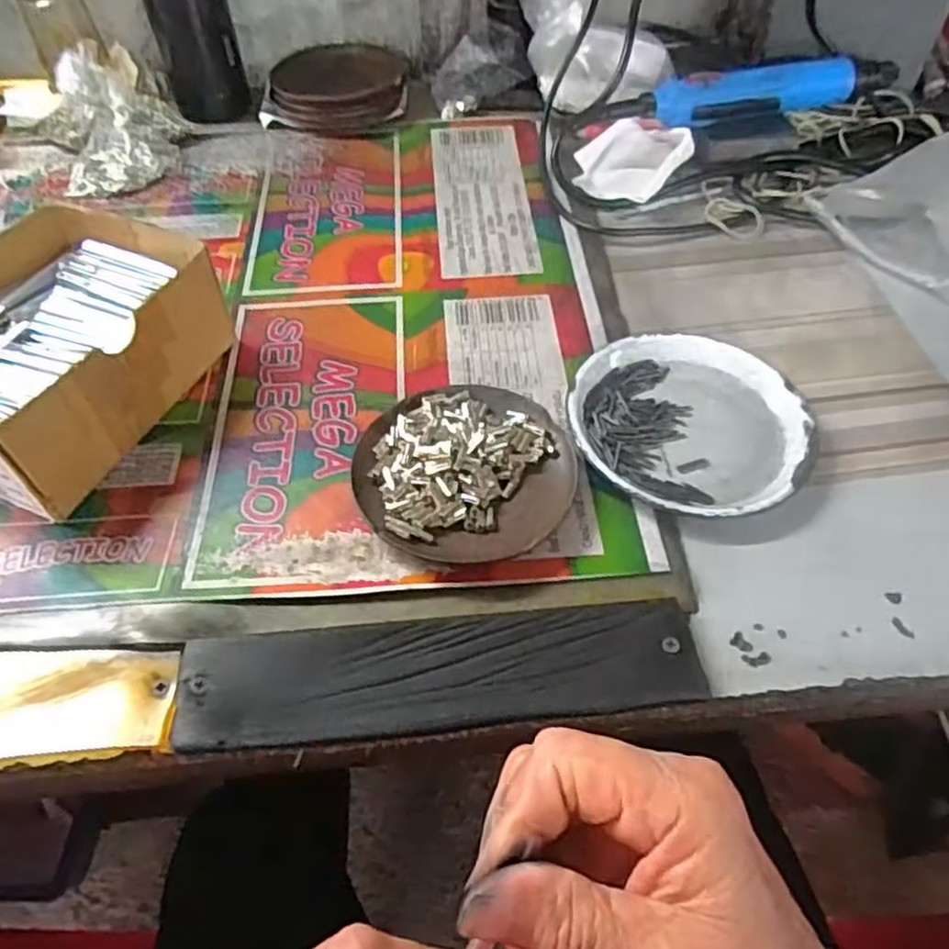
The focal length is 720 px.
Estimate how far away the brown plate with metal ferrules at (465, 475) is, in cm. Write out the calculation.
Edge pixels: (350, 472), (581, 472)
Real size ≈ 12.2 cm
Size in the image = 581 − 350 = 231 px
Depth = focal length × real size ÷ size in the image = 720 × 12.2 ÷ 231 = 38.0 cm
